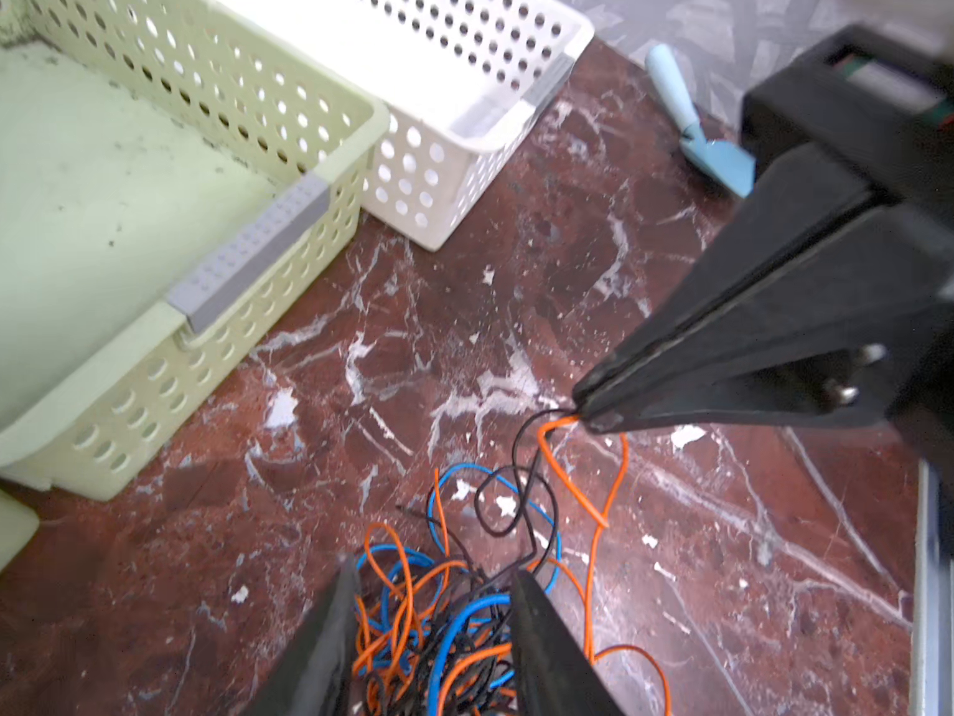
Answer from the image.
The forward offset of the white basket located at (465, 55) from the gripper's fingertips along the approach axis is 38.5 cm.
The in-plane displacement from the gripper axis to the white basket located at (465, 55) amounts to 2.9 cm to the right and 14.4 cm up.
